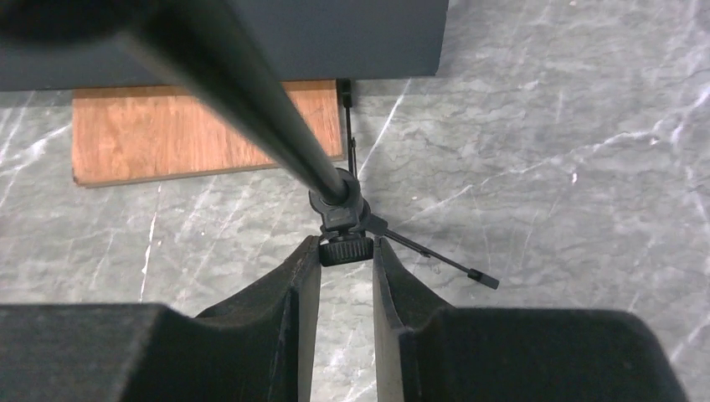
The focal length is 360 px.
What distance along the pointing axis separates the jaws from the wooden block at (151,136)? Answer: Approx. 14.5 cm.
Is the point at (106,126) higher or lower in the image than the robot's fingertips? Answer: Higher.
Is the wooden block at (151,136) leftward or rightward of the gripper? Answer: Left.
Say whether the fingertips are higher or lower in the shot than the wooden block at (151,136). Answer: Lower.
